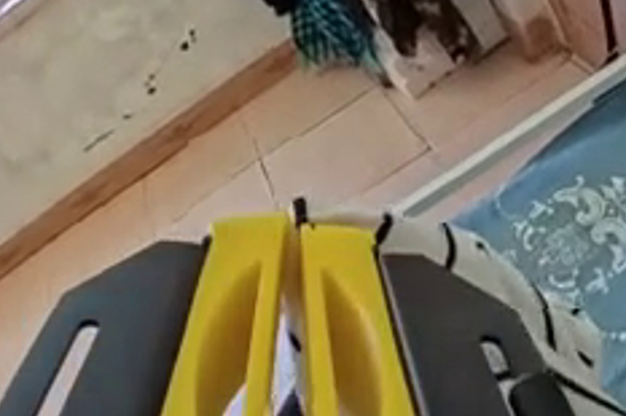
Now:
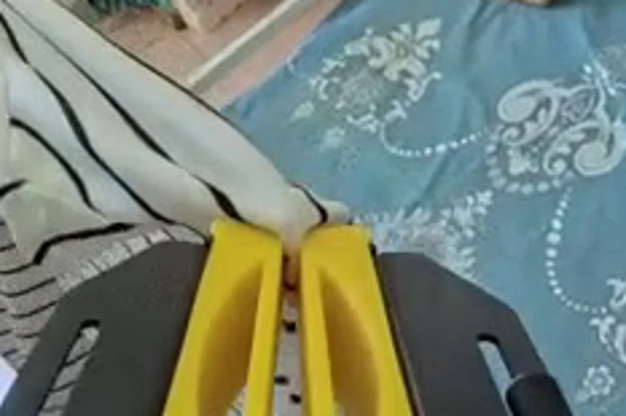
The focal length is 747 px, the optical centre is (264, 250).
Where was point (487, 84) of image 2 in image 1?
out of view
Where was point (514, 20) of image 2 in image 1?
out of view
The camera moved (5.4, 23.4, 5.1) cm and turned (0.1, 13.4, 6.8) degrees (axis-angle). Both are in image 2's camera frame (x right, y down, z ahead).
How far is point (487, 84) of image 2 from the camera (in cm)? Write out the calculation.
In image 1: out of view, so can't triangulate
Depth ≈ 114.2 cm
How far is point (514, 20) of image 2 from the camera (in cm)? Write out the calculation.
In image 1: out of view, so can't triangulate
Depth ≈ 119.8 cm
